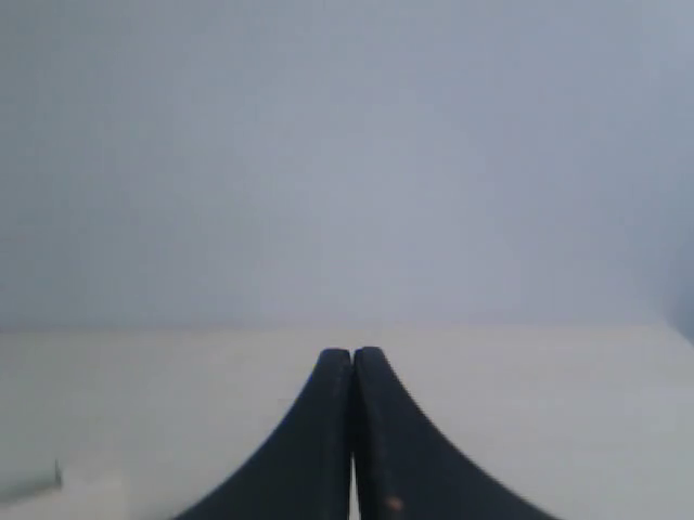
How far does the spot at (283, 179) lie from the point of view of this shot, in centimetres?
Answer:
About 64.5 centimetres.
How far does the spot at (248, 363) lie from the point of view of this shot, in centimetres?
Answer:
About 63.9 centimetres.
How far does the spot at (71, 192) lie from the point of view of this shot, in centimetres?
Answer:
About 65.3 centimetres.
How far does the spot at (549, 450) lie from the point of view of this shot, in centimetres?
Answer:
About 49.1 centimetres.
